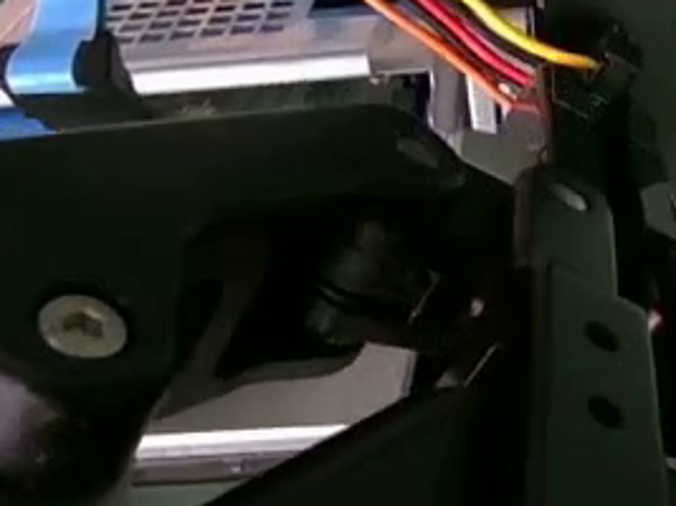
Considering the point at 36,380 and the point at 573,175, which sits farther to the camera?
the point at 573,175

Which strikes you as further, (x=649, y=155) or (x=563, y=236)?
(x=649, y=155)

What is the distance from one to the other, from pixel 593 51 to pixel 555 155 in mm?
29

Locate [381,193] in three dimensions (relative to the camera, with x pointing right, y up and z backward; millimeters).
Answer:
(5, 6, -107)

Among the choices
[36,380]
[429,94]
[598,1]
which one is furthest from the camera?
[429,94]

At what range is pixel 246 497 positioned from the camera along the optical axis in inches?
2.94

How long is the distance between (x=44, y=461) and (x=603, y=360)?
47mm

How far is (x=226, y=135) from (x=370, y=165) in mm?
17

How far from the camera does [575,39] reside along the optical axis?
0.156 meters

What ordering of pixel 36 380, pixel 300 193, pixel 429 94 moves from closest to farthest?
pixel 36 380
pixel 300 193
pixel 429 94

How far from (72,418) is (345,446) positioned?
0.071 feet

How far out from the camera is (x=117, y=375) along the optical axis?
0.074m

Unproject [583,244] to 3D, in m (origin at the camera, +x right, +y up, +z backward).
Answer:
(0.028, 0.001, -0.111)

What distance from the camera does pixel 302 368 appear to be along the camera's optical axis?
117 millimetres

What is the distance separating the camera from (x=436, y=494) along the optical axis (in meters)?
0.081

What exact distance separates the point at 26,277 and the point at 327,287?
4.1 cm

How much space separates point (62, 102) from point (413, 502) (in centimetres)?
7.6

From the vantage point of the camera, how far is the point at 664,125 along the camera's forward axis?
0.164 m

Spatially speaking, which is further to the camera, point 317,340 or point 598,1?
point 598,1

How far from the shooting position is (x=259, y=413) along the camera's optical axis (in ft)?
0.766

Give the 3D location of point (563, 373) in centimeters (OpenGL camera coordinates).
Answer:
(1.9, -1.0, -8.5)

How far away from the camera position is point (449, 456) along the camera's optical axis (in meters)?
0.085

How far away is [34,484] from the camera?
7.5cm
